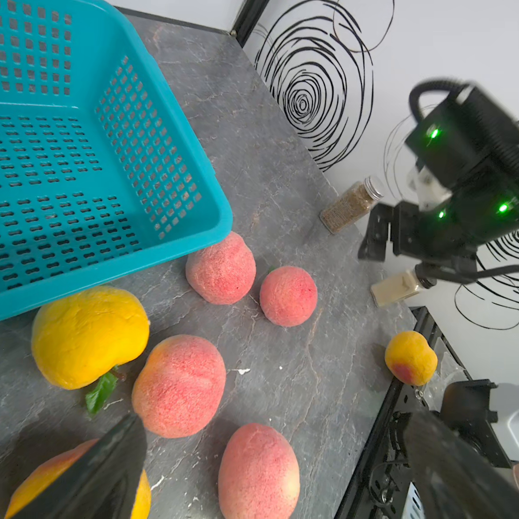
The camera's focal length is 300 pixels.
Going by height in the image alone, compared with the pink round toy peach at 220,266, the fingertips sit lower.
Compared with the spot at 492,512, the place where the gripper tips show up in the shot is higher.
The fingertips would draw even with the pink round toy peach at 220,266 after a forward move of 20.9 centimetres.
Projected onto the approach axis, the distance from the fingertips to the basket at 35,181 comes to 22.5 centimetres.
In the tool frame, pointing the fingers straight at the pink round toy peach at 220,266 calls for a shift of 5.6 centimetres left and 5.9 centimetres down.
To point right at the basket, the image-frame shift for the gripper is up.
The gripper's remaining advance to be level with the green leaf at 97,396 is 10.5 centimetres.
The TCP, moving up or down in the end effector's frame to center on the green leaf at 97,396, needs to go 11.6 centimetres down.
